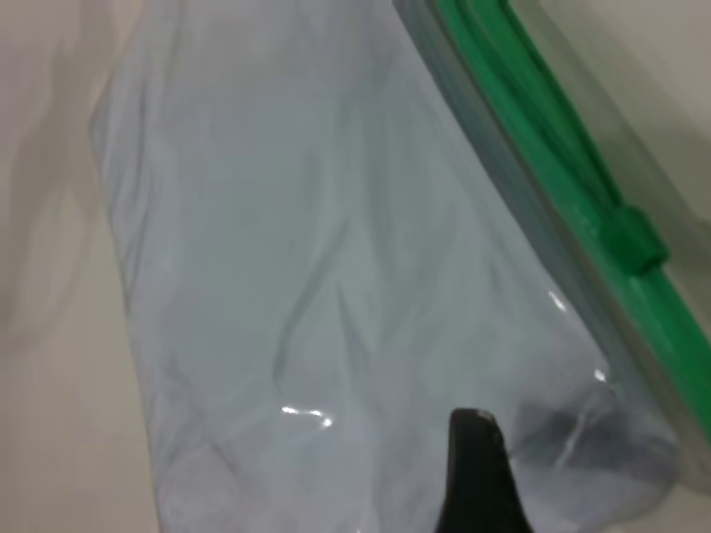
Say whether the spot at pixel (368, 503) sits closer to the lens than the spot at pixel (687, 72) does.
No
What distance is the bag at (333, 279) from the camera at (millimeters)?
I'd say 219 millimeters.
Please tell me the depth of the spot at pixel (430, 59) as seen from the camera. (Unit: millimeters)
Roughly 193 millimeters.
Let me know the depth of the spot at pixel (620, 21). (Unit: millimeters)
About 147 millimeters from the camera.
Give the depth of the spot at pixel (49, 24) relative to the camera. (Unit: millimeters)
The spot at pixel (49, 24) sits about 479 millimeters away.
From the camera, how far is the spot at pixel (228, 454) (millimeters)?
Approximately 260 millimeters.
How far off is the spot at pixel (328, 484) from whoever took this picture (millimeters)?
Roughly 213 millimeters from the viewpoint.
